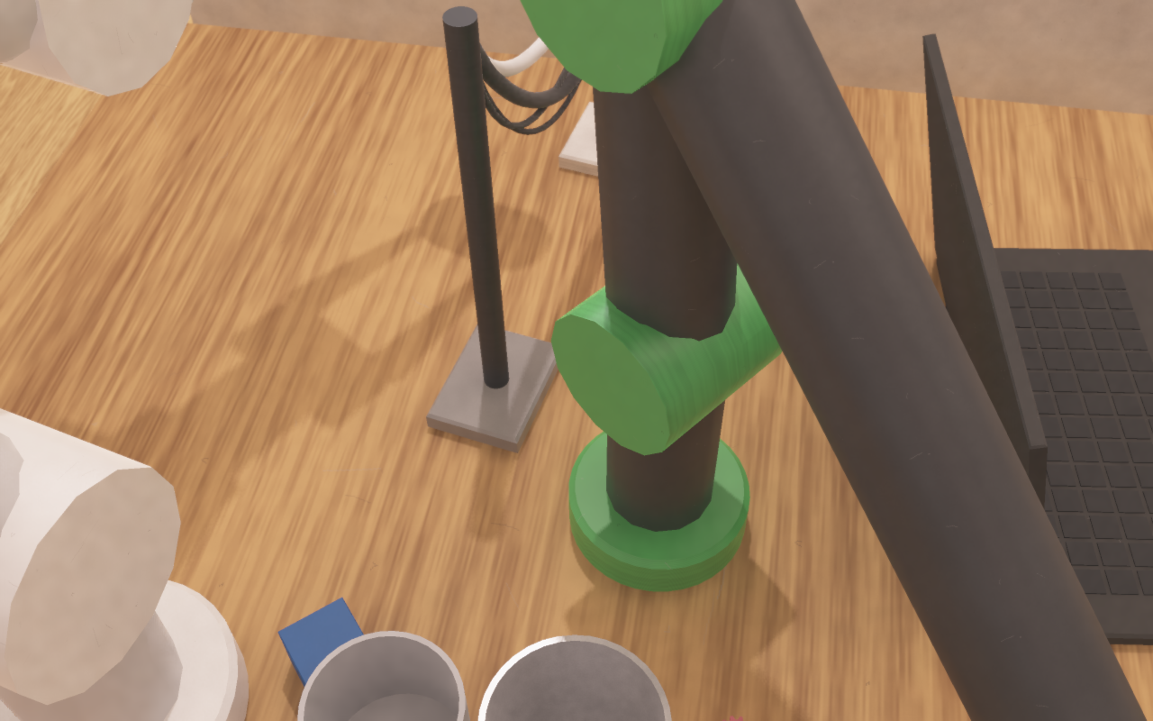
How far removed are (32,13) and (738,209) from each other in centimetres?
31.5

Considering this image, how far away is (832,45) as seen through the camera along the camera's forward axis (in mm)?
1101

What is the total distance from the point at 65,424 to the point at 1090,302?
722 mm

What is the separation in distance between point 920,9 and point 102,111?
722mm

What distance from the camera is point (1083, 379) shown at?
80.4 centimetres

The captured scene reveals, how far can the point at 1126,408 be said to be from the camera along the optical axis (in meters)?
0.788

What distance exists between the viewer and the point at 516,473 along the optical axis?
776mm

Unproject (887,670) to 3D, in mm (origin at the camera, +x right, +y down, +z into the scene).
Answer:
(180, 180, 686)

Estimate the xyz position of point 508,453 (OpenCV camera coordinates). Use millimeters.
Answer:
(-45, 62, 786)

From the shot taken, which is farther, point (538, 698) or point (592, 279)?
point (592, 279)

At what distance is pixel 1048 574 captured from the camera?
0.465m

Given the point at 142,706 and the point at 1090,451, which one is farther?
the point at 1090,451

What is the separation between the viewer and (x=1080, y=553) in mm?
719

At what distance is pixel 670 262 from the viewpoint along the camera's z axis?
53.5 cm

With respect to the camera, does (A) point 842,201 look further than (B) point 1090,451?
No

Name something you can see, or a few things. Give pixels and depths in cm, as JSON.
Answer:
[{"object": "laptop", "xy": [1069, 370], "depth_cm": 81.0}]

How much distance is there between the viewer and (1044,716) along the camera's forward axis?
0.469 meters

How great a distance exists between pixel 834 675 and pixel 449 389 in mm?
309
